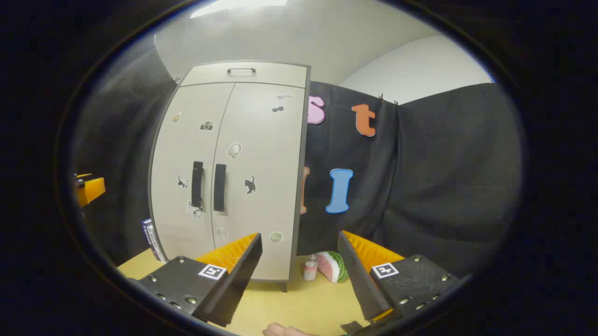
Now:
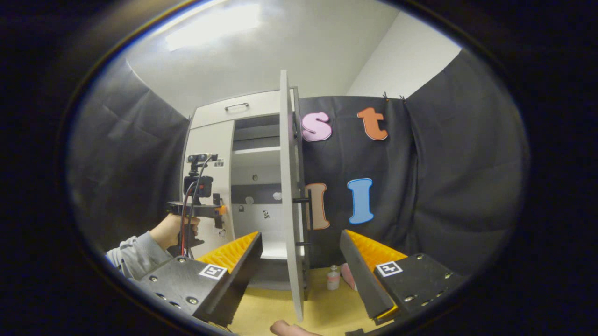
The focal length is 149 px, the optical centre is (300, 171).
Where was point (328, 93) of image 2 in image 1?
[324, 80]
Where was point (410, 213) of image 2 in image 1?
[380, 207]
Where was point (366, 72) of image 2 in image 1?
[368, 70]
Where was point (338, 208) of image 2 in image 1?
[317, 195]
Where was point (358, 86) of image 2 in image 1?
[353, 80]
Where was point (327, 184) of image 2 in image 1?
[310, 168]
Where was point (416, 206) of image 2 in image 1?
[386, 201]
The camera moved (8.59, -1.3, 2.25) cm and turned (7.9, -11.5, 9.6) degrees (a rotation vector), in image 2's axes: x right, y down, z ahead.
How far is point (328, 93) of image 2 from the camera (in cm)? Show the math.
Same point in image 1: (324, 80)
Lens distortion: too large to triangulate
Estimated depth ≈ 224.6 cm
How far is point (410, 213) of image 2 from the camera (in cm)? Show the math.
Same point in image 1: (380, 207)
Lens distortion: too large to triangulate
Estimated depth ≈ 72.1 cm
